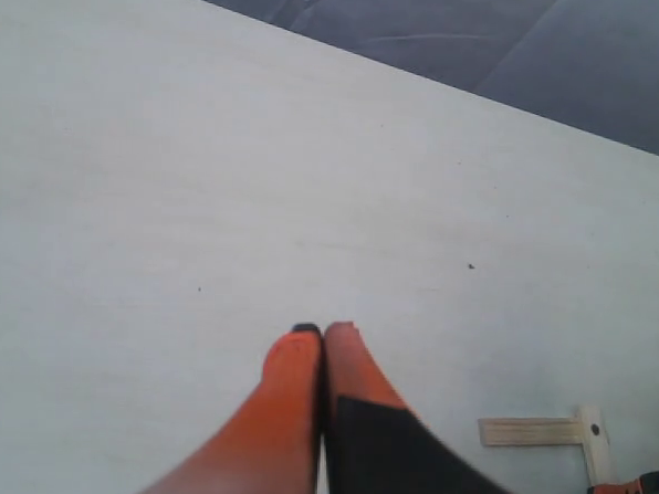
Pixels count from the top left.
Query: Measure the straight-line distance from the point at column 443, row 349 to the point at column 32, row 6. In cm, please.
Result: 40.1 cm
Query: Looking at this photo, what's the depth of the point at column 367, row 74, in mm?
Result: 507 mm
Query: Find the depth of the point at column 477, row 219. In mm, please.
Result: 482 mm
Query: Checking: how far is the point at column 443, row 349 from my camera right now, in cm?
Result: 41.5 cm
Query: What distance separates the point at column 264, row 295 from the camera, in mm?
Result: 377 mm
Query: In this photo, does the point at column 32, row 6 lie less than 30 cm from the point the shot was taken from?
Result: no
